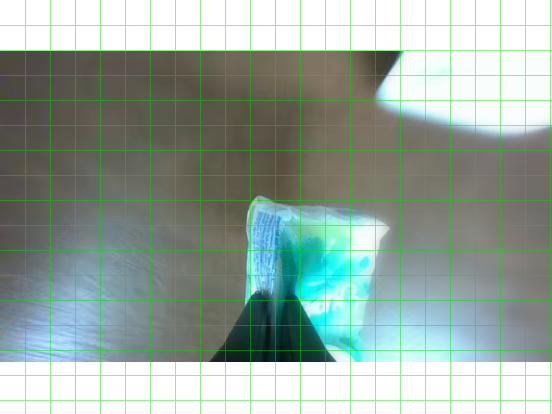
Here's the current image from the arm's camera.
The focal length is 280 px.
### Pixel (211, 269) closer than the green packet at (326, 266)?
nope

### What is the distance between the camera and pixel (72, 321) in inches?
7.8

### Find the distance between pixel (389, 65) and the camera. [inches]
6.6

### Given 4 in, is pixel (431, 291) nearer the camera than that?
nope

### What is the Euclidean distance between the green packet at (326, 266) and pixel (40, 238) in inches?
8.0

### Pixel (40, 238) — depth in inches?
7.6

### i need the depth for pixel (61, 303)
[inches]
7.7

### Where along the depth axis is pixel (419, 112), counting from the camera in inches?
6.6

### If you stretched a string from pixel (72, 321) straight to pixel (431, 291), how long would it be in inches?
9.7

